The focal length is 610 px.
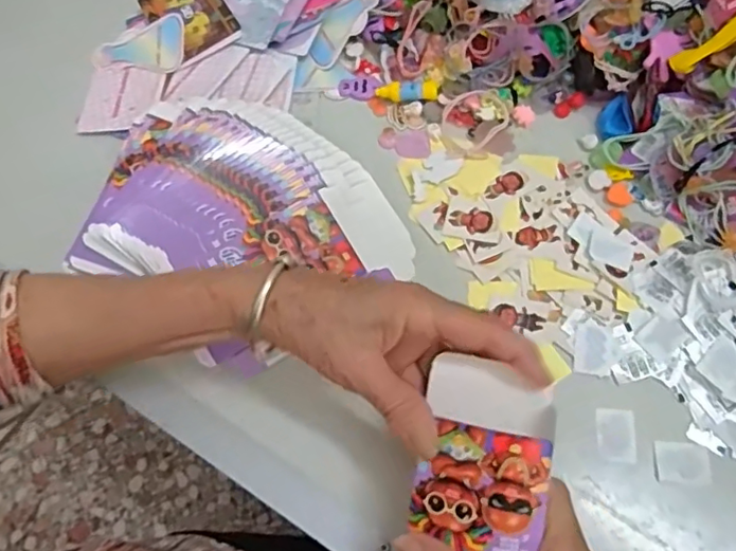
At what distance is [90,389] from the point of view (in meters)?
1.080

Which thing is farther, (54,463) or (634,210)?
(54,463)

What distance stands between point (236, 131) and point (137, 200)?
82 mm

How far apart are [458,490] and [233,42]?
1.298 ft

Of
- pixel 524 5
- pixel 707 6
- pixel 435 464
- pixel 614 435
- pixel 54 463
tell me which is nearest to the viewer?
pixel 435 464

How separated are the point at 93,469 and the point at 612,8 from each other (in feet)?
3.254

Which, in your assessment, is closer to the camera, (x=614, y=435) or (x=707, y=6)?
(x=614, y=435)

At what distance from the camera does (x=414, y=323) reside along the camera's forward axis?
303mm

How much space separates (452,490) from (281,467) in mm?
130

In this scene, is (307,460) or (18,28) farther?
(18,28)

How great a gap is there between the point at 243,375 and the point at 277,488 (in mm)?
73

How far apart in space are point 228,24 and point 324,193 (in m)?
0.202

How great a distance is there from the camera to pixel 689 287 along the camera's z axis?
1.251ft

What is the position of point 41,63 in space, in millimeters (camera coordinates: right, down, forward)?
(-309, -203, 601)

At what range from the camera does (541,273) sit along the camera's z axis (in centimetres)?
40.7

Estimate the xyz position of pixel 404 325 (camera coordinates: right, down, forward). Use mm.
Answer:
(18, 24, 302)

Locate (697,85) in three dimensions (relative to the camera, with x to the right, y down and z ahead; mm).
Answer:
(241, -140, 420)

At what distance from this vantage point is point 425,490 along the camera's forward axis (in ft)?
0.998

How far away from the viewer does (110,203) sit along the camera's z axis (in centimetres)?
42.6

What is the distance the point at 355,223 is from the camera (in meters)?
0.413

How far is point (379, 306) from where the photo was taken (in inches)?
11.88

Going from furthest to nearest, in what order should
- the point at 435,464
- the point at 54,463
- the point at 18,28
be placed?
the point at 54,463 > the point at 18,28 > the point at 435,464

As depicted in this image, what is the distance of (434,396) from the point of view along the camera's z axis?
0.325 m
